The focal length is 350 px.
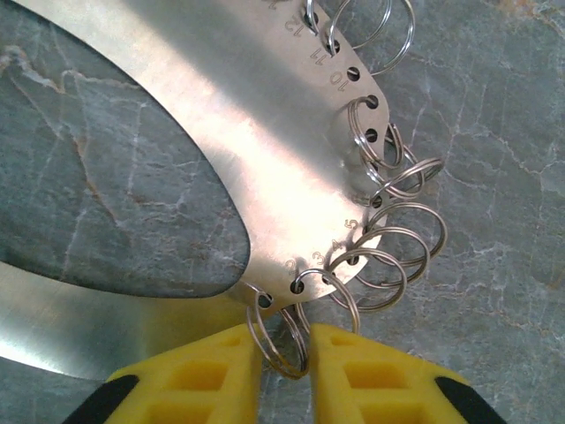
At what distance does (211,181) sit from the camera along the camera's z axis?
0.092 metres

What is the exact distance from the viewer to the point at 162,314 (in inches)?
3.52

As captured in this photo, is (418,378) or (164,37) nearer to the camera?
(418,378)

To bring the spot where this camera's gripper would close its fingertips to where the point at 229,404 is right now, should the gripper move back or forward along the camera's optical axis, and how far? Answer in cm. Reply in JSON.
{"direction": "back", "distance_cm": 3.7}

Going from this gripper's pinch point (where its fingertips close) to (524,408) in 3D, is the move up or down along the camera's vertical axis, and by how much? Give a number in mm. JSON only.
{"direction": "down", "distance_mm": 39}

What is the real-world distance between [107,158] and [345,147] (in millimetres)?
64

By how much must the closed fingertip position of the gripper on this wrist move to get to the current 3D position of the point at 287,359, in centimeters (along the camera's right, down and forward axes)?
(0.0, 0.8, 0.7)

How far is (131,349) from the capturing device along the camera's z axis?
88 mm

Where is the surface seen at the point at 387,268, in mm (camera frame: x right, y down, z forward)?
(32, 19, 108)

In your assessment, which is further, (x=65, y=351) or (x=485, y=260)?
(x=485, y=260)

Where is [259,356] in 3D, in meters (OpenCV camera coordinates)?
(-0.007, 0.036, 0.084)

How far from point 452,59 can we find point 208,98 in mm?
80

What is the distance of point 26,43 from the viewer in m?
0.079

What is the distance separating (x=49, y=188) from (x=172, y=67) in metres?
0.042

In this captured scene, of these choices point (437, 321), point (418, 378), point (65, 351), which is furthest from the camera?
point (437, 321)

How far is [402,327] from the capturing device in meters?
0.110

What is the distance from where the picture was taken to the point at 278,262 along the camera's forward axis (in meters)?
0.097

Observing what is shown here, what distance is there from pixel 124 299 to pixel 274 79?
0.070 meters

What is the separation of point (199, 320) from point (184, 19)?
78 mm

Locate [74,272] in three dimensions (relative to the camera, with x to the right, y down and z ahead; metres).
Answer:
(-0.052, 0.015, 0.084)

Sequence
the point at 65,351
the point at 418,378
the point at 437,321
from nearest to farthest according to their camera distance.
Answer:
the point at 418,378 < the point at 65,351 < the point at 437,321

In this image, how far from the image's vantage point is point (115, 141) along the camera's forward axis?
0.085m

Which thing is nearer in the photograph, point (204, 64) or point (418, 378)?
point (418, 378)

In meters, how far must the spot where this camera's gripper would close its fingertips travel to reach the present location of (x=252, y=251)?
0.026

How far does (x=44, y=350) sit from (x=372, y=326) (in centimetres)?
8.9

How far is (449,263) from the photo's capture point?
11.4cm

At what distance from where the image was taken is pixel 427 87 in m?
0.109
